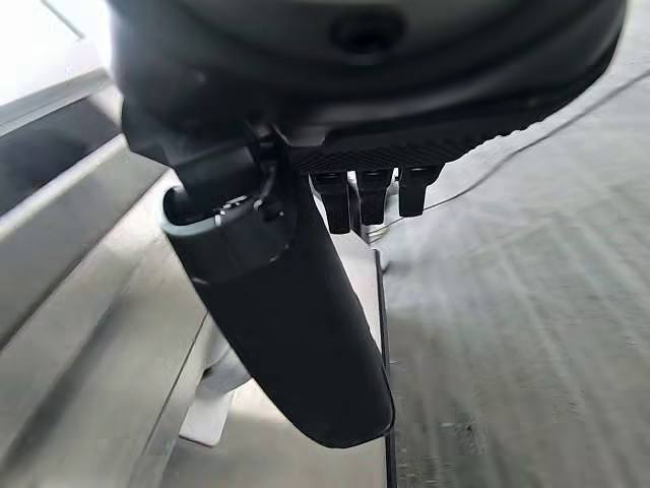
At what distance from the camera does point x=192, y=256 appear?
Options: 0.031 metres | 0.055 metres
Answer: 0.055 metres
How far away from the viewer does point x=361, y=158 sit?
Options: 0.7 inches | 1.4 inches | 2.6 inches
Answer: 2.6 inches
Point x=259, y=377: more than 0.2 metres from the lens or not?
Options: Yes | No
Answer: No
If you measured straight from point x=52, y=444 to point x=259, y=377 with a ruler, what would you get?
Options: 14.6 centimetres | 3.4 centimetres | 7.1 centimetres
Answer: 14.6 centimetres
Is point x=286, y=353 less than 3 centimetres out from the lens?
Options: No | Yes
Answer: No
